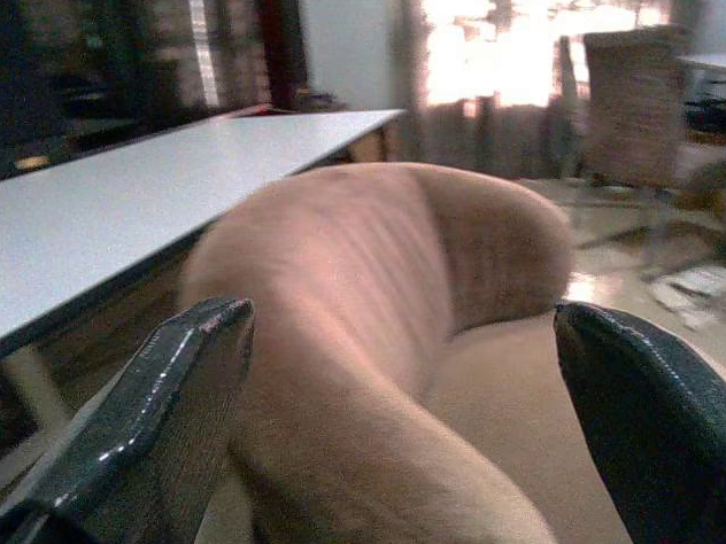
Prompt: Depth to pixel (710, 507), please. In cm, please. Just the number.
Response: 6.1

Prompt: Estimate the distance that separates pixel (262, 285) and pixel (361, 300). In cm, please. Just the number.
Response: 12.9

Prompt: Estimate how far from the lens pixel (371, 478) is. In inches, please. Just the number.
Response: 12.0

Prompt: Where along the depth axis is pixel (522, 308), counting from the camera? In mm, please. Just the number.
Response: 803

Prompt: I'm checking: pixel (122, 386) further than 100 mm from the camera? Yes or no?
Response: no

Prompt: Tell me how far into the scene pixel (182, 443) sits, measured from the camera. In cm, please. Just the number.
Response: 6.8

